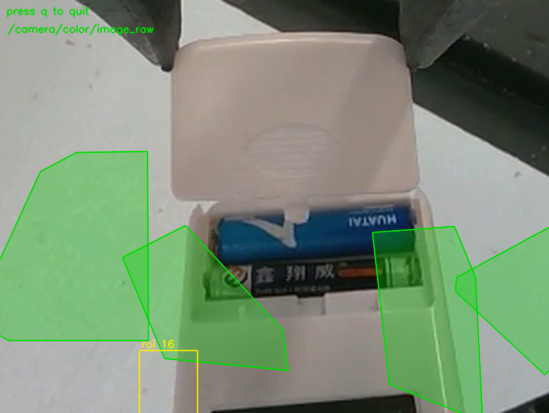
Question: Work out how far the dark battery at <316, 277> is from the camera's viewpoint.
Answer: The depth is 14cm.

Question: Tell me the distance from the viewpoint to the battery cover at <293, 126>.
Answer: I'd say 14cm.

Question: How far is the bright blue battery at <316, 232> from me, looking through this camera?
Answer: Maybe 14cm.

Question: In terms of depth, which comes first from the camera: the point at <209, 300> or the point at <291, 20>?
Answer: The point at <209, 300>.

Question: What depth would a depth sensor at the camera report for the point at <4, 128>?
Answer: 31cm or so.

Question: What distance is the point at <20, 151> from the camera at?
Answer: Looks like 31cm.

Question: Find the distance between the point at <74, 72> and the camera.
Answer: Roughly 32cm.

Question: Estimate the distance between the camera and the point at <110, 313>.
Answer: 29cm from the camera.

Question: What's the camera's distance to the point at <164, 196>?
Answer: 30cm from the camera.

